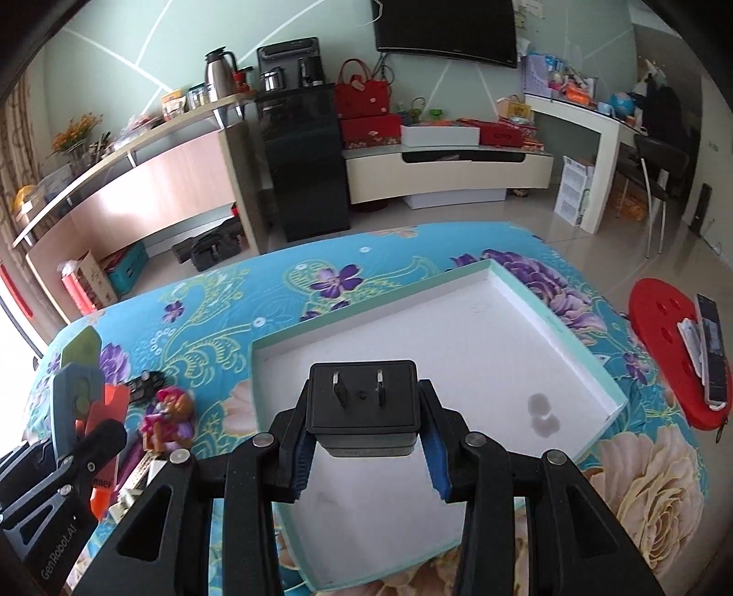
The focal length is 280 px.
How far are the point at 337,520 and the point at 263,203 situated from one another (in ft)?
4.621

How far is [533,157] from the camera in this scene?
1252 millimetres

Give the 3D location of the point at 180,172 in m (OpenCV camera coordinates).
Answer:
(-0.907, -0.701, 1.024)

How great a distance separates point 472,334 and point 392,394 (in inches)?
8.42

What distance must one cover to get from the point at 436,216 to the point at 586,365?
4.299 ft

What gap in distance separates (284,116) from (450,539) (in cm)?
125.5

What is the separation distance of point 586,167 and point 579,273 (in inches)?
52.25

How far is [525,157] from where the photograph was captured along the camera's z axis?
1.252 m

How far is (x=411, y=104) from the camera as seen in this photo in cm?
124.8

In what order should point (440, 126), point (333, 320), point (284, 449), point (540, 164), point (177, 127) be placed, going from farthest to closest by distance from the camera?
point (540, 164) → point (440, 126) → point (177, 127) → point (333, 320) → point (284, 449)

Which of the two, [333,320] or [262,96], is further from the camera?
[262,96]

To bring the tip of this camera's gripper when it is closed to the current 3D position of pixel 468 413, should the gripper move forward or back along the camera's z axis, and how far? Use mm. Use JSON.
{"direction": "forward", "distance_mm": 88}

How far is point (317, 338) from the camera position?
288 mm

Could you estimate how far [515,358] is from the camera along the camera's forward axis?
0.813ft

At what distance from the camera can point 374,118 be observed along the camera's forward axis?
44.76 inches

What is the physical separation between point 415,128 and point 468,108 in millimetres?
592

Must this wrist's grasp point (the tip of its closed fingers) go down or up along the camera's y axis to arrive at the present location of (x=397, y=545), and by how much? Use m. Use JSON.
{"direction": "down", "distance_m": 0.128}

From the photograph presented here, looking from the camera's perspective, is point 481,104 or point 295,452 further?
point 481,104

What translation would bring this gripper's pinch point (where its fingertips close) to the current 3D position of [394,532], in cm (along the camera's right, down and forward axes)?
(2.0, 12.0, 2.9)

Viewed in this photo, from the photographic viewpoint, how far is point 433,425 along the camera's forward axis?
0.082 m

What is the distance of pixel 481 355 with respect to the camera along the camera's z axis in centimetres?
25.7

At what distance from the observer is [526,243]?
0.393 metres

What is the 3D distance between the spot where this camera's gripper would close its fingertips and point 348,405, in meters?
0.045

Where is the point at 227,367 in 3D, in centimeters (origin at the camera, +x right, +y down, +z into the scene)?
(-15.2, 5.8, 28.0)

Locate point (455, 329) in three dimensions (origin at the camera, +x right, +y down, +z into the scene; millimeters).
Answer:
(94, 15, 282)

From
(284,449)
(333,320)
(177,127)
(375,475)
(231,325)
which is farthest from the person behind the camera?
(177,127)

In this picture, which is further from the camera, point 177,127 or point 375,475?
point 177,127
